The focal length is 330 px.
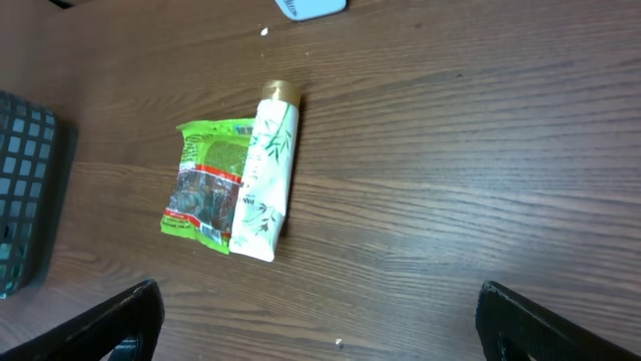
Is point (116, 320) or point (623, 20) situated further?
point (623, 20)

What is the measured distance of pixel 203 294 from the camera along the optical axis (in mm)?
432

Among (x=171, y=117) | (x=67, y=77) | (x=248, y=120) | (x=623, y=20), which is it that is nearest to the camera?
(x=623, y=20)

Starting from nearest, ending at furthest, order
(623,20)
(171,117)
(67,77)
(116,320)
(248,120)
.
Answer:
(116,320) < (623,20) < (248,120) < (171,117) < (67,77)

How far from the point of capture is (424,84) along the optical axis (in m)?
0.348

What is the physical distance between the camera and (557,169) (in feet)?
0.919

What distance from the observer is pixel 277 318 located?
1.230ft

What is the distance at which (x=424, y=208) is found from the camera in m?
0.325

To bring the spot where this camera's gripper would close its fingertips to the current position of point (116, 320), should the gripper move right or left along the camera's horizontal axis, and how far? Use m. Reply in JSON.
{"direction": "left", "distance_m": 0.047}

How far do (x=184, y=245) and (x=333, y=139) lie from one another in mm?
263

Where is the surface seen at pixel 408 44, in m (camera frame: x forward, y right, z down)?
(0.365, 0.102, -0.151)

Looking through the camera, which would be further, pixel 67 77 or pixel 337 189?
pixel 67 77

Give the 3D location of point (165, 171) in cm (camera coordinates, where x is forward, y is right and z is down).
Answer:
(51.1, -24.0, -1.1)

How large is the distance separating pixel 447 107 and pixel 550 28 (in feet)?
0.375

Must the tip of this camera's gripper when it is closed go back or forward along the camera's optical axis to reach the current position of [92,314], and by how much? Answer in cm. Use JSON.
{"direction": "back", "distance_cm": 2.4}

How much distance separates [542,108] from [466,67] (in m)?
0.082

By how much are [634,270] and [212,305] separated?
427 mm

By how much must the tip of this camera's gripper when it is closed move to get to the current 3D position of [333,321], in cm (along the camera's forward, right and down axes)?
(25.0, 1.7, 11.7)

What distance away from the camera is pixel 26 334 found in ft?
1.988

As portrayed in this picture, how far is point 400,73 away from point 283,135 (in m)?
0.148

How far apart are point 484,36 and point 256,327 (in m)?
0.407

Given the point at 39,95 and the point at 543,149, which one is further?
the point at 39,95

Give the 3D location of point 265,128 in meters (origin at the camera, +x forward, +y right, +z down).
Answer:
(0.371, -0.059, -0.057)

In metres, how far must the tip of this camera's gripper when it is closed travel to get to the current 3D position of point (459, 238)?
0.250

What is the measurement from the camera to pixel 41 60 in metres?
0.804

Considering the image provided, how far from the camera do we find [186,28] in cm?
55.9

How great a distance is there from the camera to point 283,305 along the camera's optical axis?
0.374 metres
